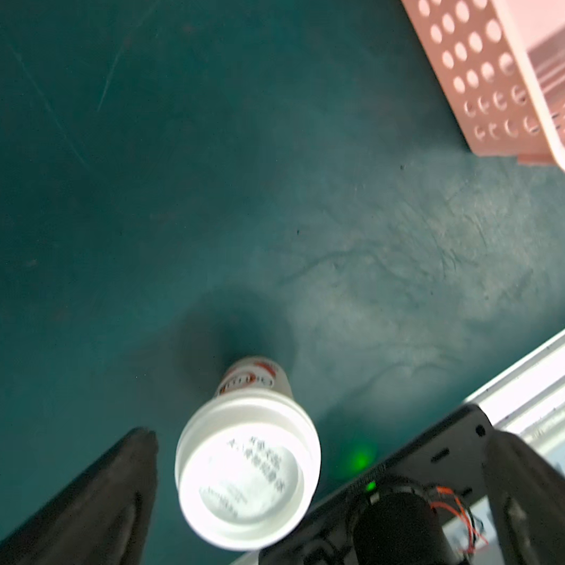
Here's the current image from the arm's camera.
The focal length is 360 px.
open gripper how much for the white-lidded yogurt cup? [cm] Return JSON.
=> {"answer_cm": 7}
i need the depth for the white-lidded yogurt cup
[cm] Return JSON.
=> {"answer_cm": 17}
